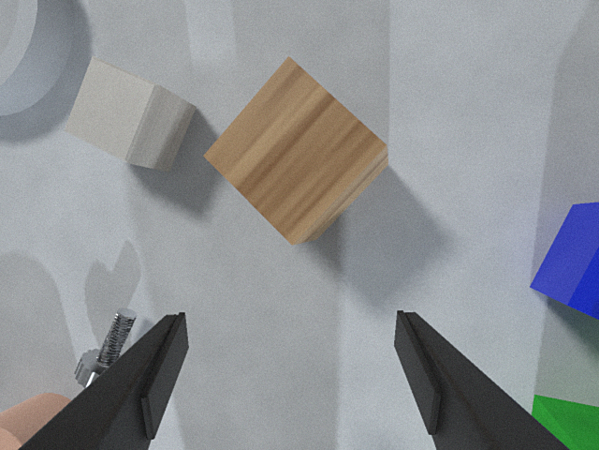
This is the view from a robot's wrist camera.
Please tell me the depth of the bolt at x=109, y=350 as seen from the camera. Roughly is fine. roughly 20 cm
Which is at less depth: the block at x=298, y=155 or the surface at x=26, y=295? the block at x=298, y=155
Please report the distance between the lens and the surface at x=379, y=319. Roughly is fine. roughly 19 cm
Please determine how far apart the block at x=298, y=155 and the bolt at x=109, y=350 are. Roughly is fine. roughly 14 cm
What distance is the surface at x=133, y=151 from the camera at? Roughly is fine. roughly 18 cm
